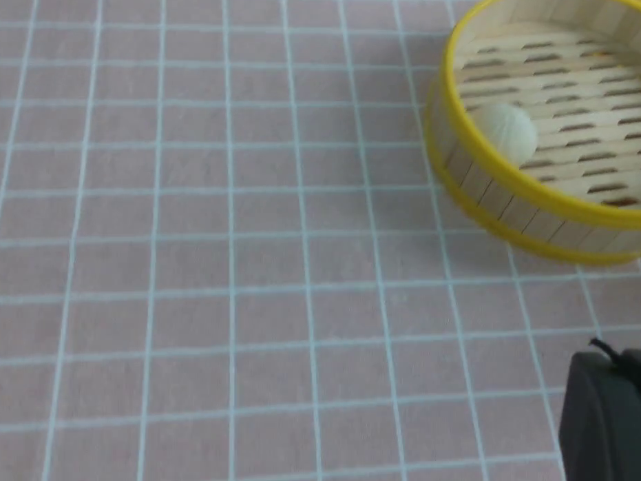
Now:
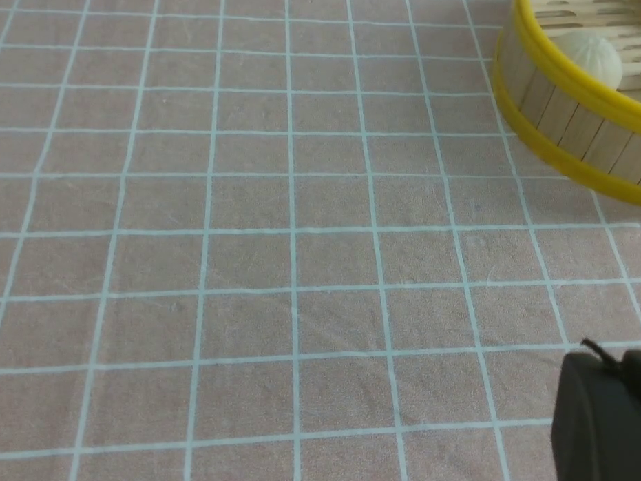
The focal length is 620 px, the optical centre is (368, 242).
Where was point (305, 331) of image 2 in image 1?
[241, 389]
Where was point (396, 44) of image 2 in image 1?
[336, 89]
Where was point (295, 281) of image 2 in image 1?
[233, 340]
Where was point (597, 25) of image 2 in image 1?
[524, 74]
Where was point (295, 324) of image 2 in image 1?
[232, 382]
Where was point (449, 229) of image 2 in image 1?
[375, 286]
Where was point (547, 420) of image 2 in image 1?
[448, 462]
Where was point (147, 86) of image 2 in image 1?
[92, 142]
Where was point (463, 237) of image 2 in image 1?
[387, 293]
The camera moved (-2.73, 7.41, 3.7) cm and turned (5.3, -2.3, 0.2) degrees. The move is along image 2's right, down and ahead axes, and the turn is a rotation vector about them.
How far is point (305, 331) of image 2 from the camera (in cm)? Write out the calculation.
Same point in image 1: (241, 389)
Lens distortion: small
With the camera's turn undone = (241, 389) rotated by (-5.3, 2.3, -0.2) degrees = (264, 450)
Disparity in y = 450 − 331 = 119 px
Pixels from centre = 450 − 242 = 208 px
Depth = (focal length × move down − pixels from centre × move ahead) / disparity = (620 × 7.41 − 208 × 3.7) / 119 = (4594.2 − 769.6) / 119 = 3824.6 / 119 = 32.1 cm
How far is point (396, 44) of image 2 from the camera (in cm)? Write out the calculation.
Same point in image 1: (336, 89)
Lens distortion: small
With the camera's turn undone = (336, 89) rotated by (-5.3, 2.3, -0.2) degrees = (361, 149)
Disparity in y = 149 − 44 = 105 px
Pixels from centre = 149 − 242 = -93 px
Depth = (focal length × move down − pixels from centre × move ahead) / disparity = (620 × 7.41 − (-93) × 3.7) / 105 = (4594.2 − (-344.1)) / 105 = 4938.3 / 105 = 47.0 cm
